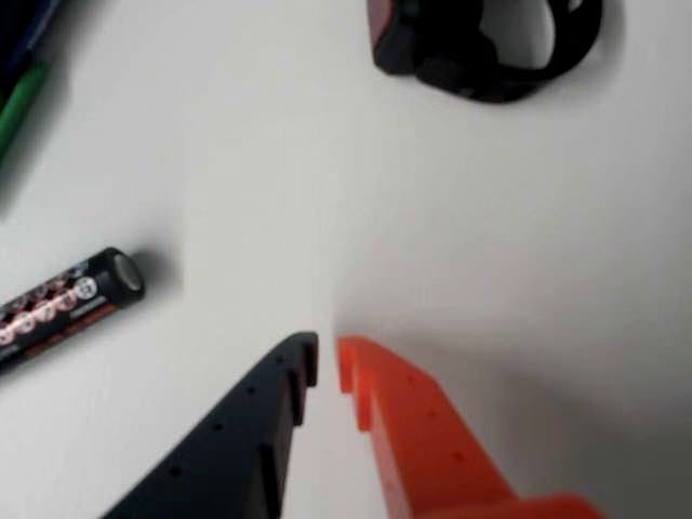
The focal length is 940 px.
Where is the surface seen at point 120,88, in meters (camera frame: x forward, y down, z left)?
(0.429, -0.073, 0.103)

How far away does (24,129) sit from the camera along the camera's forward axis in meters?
0.43

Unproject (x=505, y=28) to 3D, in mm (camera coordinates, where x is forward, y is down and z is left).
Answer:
(431, -101, -72)

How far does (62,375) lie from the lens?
41.6cm

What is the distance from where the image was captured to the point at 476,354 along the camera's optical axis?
0.41 metres

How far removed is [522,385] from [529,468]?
36mm

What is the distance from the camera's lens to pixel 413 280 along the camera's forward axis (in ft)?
1.36

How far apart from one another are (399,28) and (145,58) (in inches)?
4.79

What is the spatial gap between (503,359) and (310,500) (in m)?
0.10

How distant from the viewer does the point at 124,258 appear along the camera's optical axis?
41.1 cm

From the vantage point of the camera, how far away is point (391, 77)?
427 mm

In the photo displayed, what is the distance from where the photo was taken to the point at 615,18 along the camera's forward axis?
427 mm

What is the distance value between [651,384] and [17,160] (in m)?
0.30

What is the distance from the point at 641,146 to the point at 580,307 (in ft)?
0.26

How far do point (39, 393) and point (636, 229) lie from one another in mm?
273

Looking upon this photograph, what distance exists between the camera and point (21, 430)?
0.41m

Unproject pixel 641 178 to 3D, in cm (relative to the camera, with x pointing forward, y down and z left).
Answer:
(42.0, -3.1, -13.1)

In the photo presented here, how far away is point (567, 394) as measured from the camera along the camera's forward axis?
409 millimetres
